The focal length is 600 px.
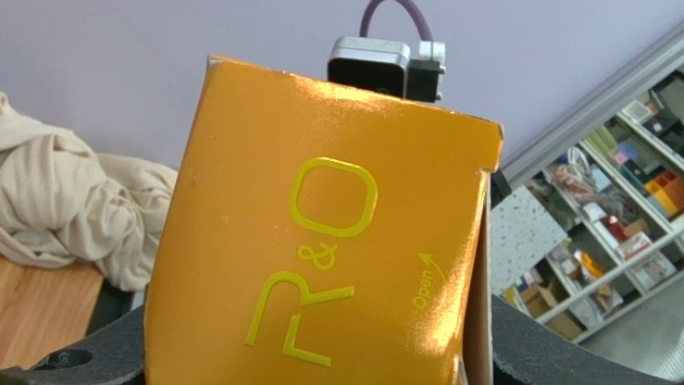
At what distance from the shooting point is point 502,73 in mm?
744

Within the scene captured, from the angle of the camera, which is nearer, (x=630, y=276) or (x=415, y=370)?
(x=415, y=370)

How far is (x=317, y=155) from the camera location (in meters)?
0.082

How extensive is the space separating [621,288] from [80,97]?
4352 mm

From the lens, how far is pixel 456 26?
0.702 metres

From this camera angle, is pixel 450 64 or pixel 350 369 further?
pixel 450 64

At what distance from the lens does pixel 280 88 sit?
86 millimetres

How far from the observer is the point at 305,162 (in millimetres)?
82

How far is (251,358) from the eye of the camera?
76mm

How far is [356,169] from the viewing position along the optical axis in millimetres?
82

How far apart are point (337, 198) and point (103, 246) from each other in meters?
0.572

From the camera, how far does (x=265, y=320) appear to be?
77 mm

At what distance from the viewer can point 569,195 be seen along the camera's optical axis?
15.319 ft

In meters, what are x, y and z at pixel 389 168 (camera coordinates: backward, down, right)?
(-0.082, -0.003, 0.006)

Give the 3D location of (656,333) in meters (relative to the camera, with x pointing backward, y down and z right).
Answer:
(-4.194, 0.974, 2.173)

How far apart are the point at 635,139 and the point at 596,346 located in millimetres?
1606

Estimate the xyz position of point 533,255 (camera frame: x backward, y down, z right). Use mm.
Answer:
(-2690, 280, 849)

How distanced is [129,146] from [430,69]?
51.5 cm

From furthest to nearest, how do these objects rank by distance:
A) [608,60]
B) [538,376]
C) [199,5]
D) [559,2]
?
[608,60], [559,2], [199,5], [538,376]

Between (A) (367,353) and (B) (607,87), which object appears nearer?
(A) (367,353)

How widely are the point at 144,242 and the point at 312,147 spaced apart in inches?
24.34

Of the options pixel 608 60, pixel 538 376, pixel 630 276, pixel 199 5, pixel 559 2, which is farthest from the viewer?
pixel 630 276

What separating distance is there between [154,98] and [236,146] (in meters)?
0.657
